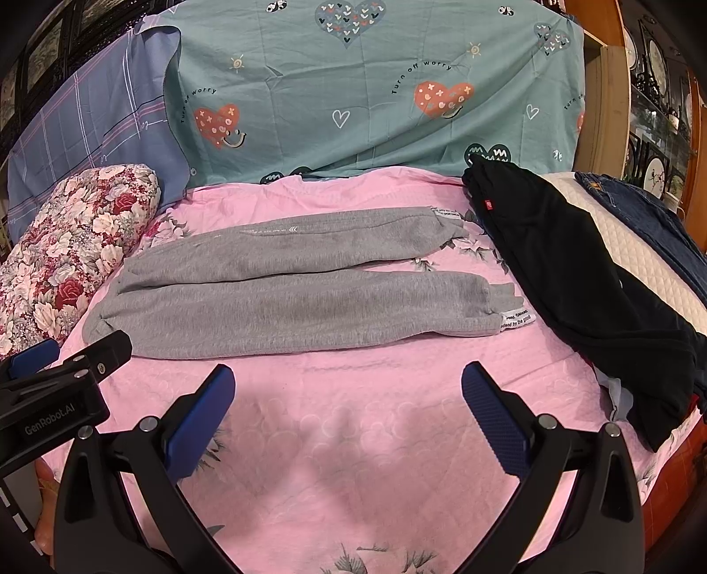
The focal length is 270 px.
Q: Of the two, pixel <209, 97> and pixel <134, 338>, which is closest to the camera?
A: Pixel <134, 338>
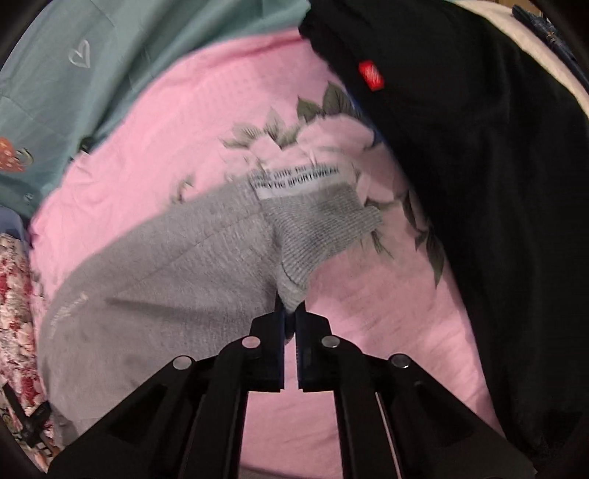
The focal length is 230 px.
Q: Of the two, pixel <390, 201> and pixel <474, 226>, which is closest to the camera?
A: Pixel <474, 226>
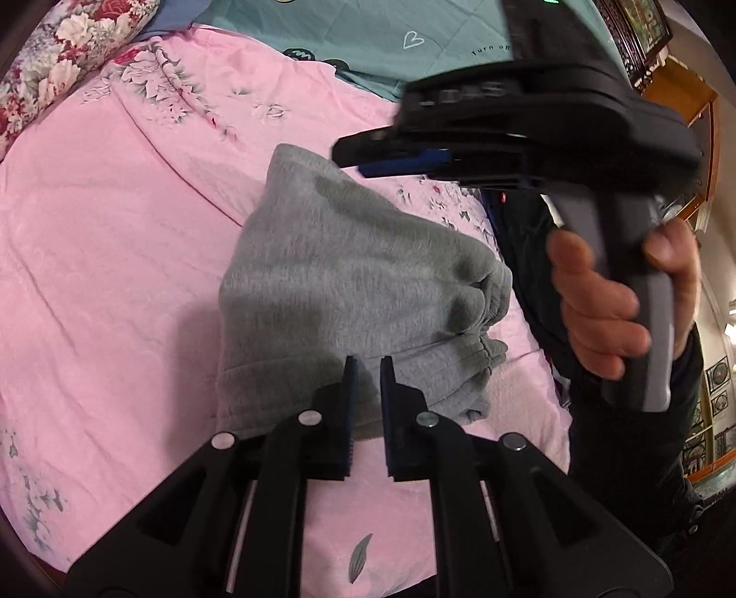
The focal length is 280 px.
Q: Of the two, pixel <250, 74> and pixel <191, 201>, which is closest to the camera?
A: Pixel <191, 201>
